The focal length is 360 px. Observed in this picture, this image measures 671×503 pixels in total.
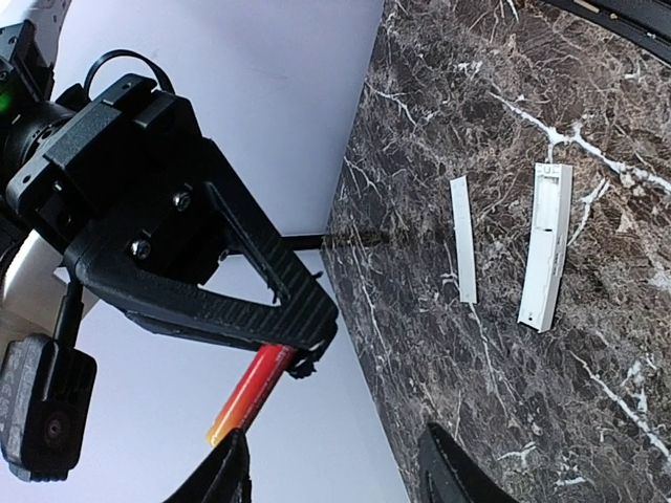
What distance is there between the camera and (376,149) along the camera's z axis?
0.60 m

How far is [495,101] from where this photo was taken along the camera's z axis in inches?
13.11

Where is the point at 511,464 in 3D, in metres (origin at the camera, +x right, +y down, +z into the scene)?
(0.213, 0.245, 0.328)

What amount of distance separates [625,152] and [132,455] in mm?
829

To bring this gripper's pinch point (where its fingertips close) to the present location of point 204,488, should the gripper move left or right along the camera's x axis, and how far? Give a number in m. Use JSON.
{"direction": "left", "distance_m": 0.028}

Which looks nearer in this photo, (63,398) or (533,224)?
(63,398)

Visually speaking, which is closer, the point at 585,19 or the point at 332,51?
the point at 585,19

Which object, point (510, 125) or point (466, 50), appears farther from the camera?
point (466, 50)

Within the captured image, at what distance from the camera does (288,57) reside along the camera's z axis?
2.044 feet

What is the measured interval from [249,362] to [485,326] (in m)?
0.52

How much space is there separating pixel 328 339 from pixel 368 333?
0.61m

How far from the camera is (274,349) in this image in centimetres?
10.3

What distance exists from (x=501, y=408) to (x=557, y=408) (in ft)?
0.27

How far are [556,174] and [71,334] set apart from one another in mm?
337

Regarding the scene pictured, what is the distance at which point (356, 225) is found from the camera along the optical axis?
0.71 meters

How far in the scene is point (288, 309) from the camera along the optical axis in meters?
0.10

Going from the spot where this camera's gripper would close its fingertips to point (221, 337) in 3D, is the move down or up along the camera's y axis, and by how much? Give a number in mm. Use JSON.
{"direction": "up", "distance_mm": 26}

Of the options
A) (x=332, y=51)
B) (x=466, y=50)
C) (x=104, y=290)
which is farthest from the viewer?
(x=332, y=51)

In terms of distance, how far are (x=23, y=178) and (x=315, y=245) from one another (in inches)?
36.36

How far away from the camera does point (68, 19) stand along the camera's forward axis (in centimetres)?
42.1

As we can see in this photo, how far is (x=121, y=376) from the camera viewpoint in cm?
64.4

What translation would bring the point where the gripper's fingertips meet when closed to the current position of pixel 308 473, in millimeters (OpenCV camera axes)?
(-36, 360, 497)

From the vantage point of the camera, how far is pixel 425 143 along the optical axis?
18.33 inches

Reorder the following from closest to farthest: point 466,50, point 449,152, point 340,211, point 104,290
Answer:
point 104,290, point 466,50, point 449,152, point 340,211

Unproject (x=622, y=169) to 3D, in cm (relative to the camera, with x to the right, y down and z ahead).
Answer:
(23.1, -6.5, 21.0)

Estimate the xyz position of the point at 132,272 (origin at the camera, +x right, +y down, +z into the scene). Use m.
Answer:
(-0.058, 0.006, 0.097)

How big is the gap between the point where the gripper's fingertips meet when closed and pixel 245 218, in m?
0.07
